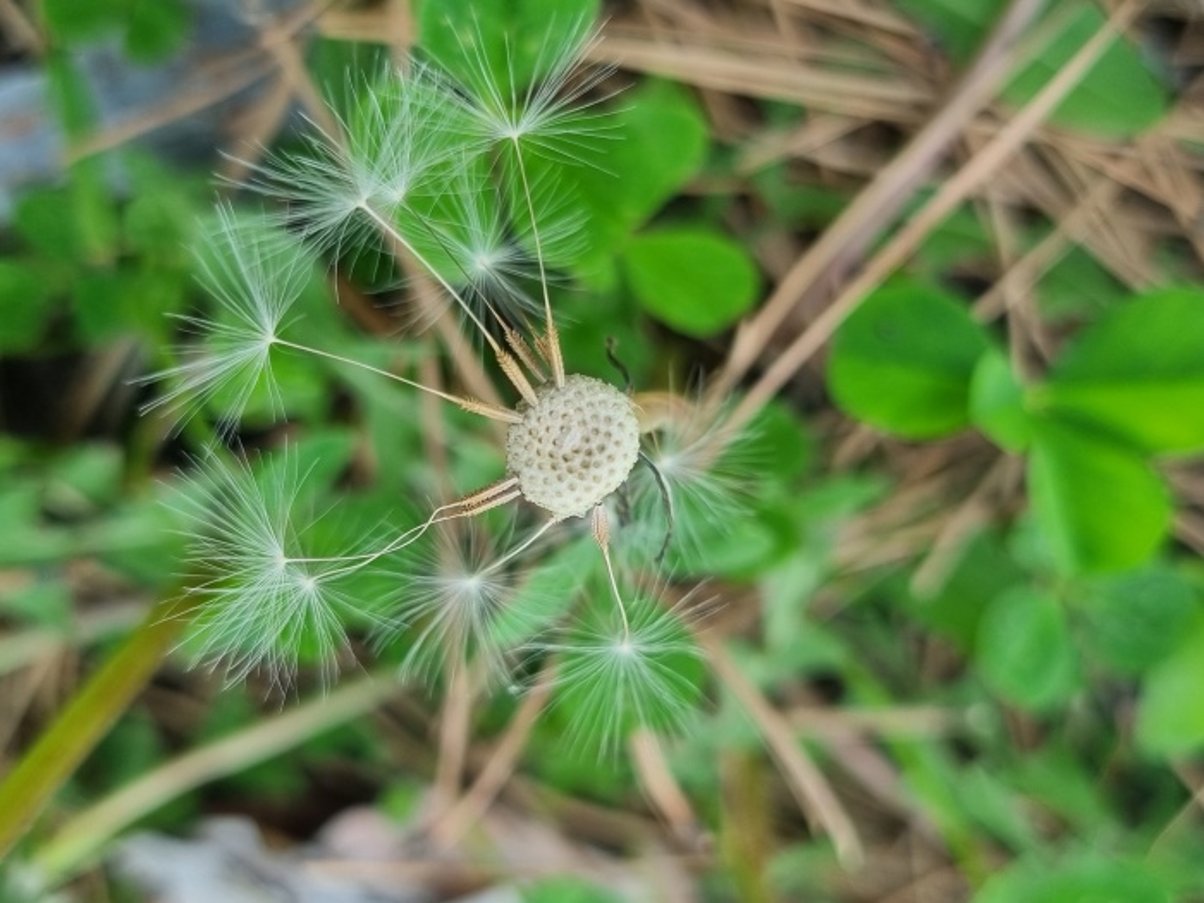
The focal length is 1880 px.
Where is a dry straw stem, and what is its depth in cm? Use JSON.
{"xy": [205, 769], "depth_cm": 14.0}
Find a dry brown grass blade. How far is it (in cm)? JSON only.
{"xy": [769, 79], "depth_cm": 13.4}
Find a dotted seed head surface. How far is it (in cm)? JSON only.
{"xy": [573, 446], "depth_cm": 9.7}
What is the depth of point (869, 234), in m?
0.134
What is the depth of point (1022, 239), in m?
0.138
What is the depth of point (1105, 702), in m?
0.152
